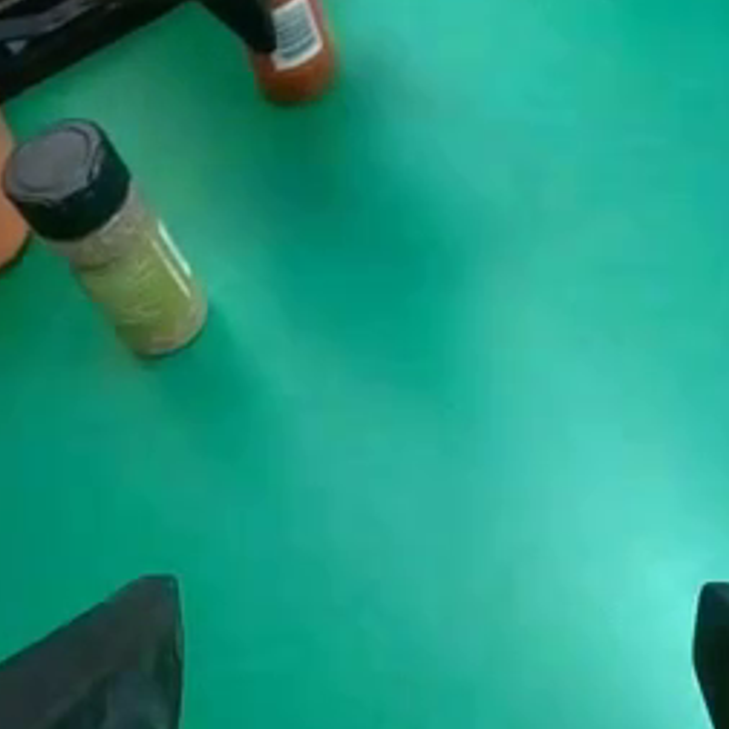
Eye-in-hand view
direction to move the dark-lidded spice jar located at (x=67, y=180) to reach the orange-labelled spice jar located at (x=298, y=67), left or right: right
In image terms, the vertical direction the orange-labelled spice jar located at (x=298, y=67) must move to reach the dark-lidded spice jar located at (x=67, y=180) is down.
